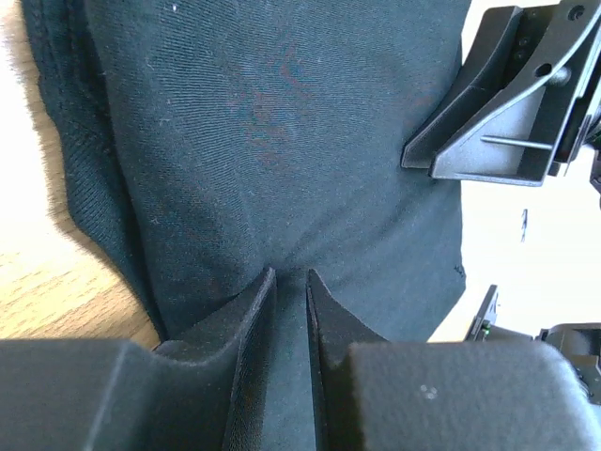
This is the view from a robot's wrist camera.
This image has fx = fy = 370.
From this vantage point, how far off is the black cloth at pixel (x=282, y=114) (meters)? roughly 0.139 m
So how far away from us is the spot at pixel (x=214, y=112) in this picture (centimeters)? roughly 11.1 cm
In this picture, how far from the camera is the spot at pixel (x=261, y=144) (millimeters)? roughly 134 mm
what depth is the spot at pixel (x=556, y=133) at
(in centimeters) roughly 21.1 cm
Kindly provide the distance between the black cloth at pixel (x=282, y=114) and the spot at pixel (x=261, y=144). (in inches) roughly 0.6 in
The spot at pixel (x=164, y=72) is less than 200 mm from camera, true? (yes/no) yes
